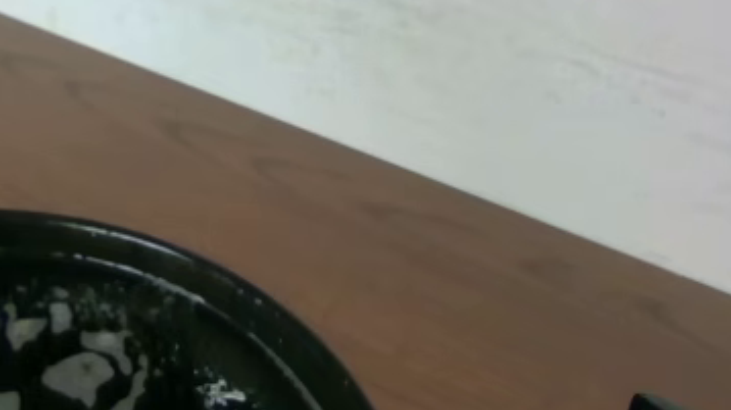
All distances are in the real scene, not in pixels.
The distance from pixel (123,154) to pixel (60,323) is 21.2 cm.
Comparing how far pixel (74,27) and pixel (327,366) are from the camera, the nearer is pixel (327,366).
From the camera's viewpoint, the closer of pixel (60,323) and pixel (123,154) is pixel (60,323).
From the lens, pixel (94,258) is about 37.2 cm away.
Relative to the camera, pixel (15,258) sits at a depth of 35.4 cm.
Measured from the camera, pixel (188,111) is 61.8 cm away.
